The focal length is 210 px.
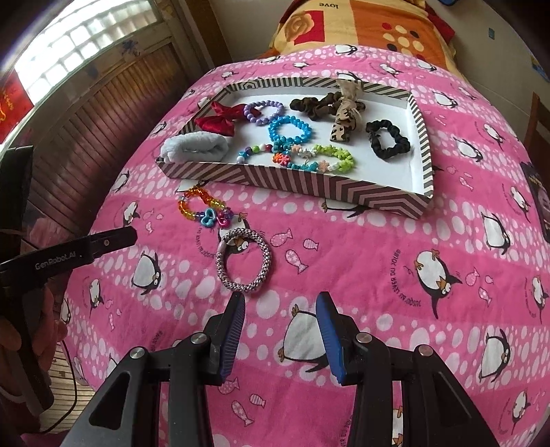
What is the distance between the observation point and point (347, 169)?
8.13 inches

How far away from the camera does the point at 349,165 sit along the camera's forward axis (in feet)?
0.67

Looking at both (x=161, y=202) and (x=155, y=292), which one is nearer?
(x=155, y=292)

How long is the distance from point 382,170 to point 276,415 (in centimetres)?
25.5

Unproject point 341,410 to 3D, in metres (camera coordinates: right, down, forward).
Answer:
(0.049, 0.126, 0.118)

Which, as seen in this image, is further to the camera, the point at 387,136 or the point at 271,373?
the point at 387,136

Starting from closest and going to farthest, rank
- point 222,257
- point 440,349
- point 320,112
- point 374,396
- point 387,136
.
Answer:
point 374,396
point 440,349
point 222,257
point 387,136
point 320,112

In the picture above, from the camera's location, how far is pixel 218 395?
140mm

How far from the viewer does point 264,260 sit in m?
0.18

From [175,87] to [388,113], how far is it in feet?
2.15

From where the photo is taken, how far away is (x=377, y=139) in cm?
20.1

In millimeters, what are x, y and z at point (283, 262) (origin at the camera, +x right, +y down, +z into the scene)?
(6, 16, 182)

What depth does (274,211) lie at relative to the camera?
0.677 ft

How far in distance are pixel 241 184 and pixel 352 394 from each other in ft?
0.77

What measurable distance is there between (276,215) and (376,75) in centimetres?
36.1

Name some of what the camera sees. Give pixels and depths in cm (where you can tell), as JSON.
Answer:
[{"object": "pink blanket", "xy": [378, 248], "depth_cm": 16.9}, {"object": "silver woven bracelet", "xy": [243, 260]}, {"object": "orange bead bracelet", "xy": [201, 206]}, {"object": "striped tray", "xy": [296, 181], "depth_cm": 18.8}]

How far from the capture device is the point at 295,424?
0.12 metres

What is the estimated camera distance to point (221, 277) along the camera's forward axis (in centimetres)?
18.2
